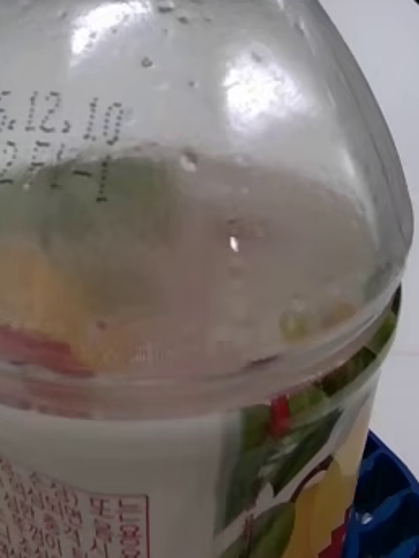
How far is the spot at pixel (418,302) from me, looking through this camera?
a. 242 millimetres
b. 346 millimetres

b.

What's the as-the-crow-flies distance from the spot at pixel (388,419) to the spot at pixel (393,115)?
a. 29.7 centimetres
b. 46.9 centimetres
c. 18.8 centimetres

a.

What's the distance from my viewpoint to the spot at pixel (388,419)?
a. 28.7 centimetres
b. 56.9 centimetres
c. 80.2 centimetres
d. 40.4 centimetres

a.

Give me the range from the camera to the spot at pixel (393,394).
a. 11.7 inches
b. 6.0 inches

a.

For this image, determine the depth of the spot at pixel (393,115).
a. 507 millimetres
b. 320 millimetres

a.

